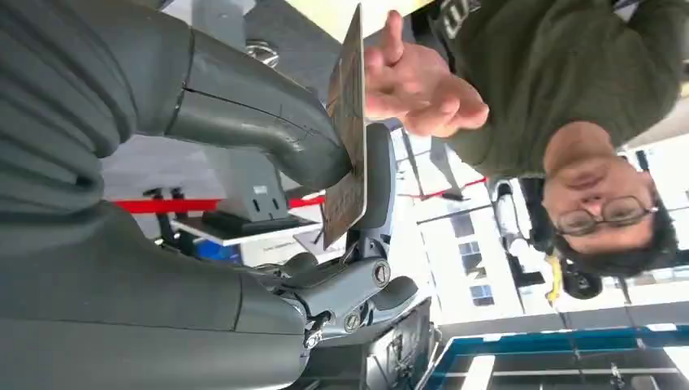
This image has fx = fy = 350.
For the spot at pixel (522, 95) versus the spot at pixel (286, 54), closer to the camera is the spot at pixel (522, 95).
As for the spot at pixel (604, 55) and the spot at pixel (257, 226), the farther away is the spot at pixel (257, 226).
The image puts the spot at pixel (496, 97) at a depth of 0.70 meters.
Between the spot at pixel (341, 26) and the spot at pixel (184, 192), the one that lies farther from the camera is the spot at pixel (184, 192).
